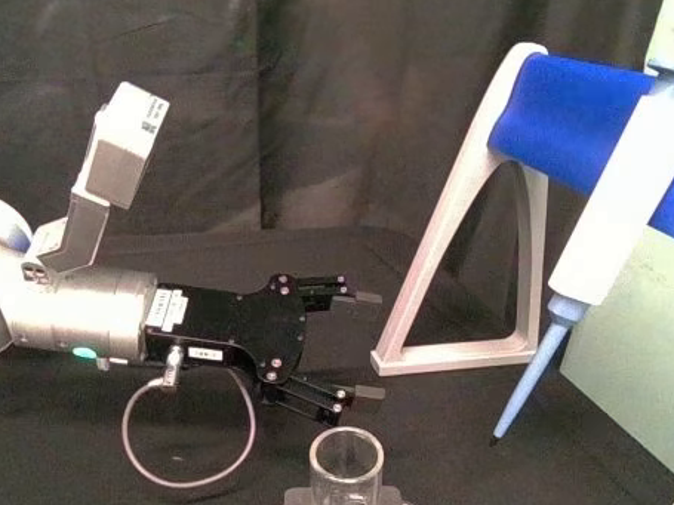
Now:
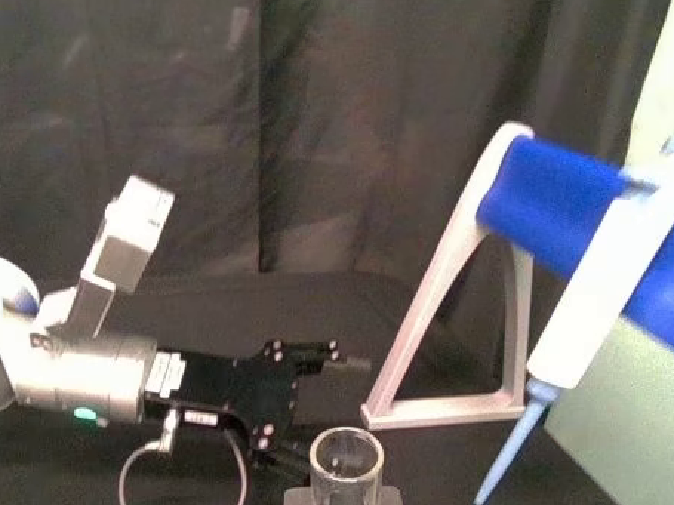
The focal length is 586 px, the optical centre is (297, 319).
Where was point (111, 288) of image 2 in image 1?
[106, 204]
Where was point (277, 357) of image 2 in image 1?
[284, 291]
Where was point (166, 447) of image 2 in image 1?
[170, 383]
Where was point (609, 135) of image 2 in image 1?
hidden
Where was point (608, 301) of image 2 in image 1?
[634, 209]
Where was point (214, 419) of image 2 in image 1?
[219, 355]
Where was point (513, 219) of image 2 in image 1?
[528, 138]
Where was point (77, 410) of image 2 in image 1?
[76, 349]
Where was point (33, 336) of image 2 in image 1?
[25, 268]
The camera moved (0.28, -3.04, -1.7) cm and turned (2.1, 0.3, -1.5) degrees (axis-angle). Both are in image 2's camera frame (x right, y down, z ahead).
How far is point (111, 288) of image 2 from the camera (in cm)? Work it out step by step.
Match in image 1: (106, 204)
Lens distortion: small
With the camera's turn undone = (106, 204) rotated by (-2.1, -0.3, 1.5) degrees = (107, 221)
Disparity in y = 221 - 288 = -67 px
Pixels from centre = 221 - 319 = -98 px
Depth = (focal length * move down - pixels from centre * move ahead) / disparity = (586 * (-3.04) - (-98) * (-1.7)) / (-67) = (-1781.44 - 166.6) / (-67) = -1948.04 / (-67) = 29.1 cm
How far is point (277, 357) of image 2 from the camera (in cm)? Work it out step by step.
Match in image 1: (284, 291)
Lens distortion: small
With the camera's turn undone = (284, 291) rotated by (-2.1, -0.3, 1.5) degrees = (281, 312)
Disparity in y = 312 - 357 = -45 px
Pixels from centre = 312 - 319 = -7 px
Depth = (focal length * move down - pixels from centre * move ahead) / disparity = (586 * (-3.04) - (-7) * (-1.7)) / (-45) = (-1781.44 - 11.9) / (-45) = -1793.34 / (-45) = 39.9 cm
